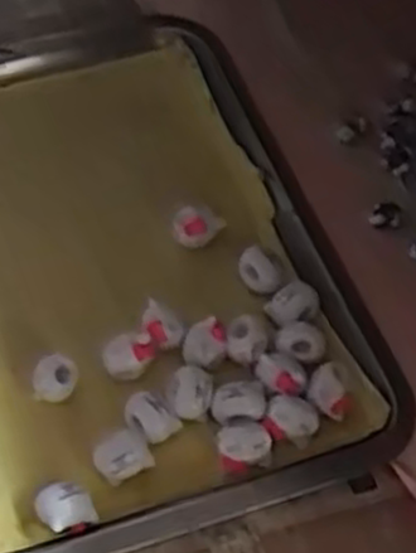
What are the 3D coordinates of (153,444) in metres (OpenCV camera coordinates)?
(-0.026, 0.080, 0.442)

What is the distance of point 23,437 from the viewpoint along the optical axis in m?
0.441

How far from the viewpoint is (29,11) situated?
2.109 ft

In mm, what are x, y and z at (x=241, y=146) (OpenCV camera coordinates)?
(18, -72, 541)

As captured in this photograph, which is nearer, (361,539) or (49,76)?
(361,539)

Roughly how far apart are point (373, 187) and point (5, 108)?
222 millimetres

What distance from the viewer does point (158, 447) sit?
1.452 ft

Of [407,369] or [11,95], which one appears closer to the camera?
[407,369]

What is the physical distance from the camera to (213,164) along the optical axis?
1.747 ft

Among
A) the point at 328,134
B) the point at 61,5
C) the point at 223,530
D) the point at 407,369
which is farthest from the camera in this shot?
the point at 61,5

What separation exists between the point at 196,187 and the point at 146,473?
167 mm

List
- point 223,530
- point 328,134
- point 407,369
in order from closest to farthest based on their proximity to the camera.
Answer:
point 223,530 < point 407,369 < point 328,134

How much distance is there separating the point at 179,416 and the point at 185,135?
0.582 ft

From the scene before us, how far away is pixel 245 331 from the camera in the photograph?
47.0 cm

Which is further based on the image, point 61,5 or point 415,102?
point 61,5

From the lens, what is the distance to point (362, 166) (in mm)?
548

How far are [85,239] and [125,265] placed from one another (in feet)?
0.090

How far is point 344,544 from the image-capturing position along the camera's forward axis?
1.409ft

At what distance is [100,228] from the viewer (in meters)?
0.525

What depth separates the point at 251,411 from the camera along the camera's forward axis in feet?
1.460

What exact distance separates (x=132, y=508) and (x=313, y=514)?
0.279 feet

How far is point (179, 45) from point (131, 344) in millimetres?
223

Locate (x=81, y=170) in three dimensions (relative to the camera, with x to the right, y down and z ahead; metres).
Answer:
(-0.072, -0.059, 0.538)
